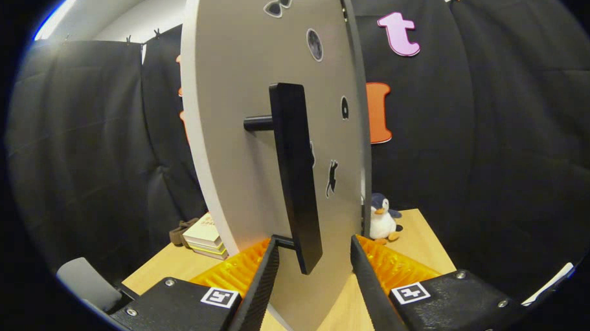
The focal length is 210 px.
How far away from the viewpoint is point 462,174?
808 millimetres

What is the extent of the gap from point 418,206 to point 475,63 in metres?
0.87

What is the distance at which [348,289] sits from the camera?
0.50 m

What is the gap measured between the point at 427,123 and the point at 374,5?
712mm

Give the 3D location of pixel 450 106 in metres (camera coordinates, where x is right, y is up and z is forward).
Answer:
(0.703, 0.299, 0.740)

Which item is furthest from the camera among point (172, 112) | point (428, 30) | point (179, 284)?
point (172, 112)

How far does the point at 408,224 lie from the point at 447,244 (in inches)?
21.74

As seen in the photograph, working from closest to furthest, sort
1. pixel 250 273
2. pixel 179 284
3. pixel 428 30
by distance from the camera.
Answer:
pixel 179 284
pixel 250 273
pixel 428 30

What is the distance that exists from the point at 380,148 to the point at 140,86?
4.666 ft

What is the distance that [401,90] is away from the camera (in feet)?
2.58

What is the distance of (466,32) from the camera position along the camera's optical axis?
0.56m

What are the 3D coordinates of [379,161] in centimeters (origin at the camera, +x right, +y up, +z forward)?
(38.0, 1.5, 90.8)

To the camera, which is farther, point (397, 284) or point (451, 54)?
point (451, 54)

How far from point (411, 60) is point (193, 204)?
1.41m

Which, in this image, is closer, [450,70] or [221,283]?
[221,283]

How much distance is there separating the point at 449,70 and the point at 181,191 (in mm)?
1572

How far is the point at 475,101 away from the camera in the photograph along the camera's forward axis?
0.69m

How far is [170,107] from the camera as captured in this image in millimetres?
953

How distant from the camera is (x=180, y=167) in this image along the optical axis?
3.455 ft

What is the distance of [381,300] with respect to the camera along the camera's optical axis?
0.07 meters

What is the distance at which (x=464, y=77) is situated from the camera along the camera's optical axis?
66.9cm

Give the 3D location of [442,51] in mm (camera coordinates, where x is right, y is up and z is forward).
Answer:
(676, 600, 666)

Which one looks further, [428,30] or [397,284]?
[428,30]
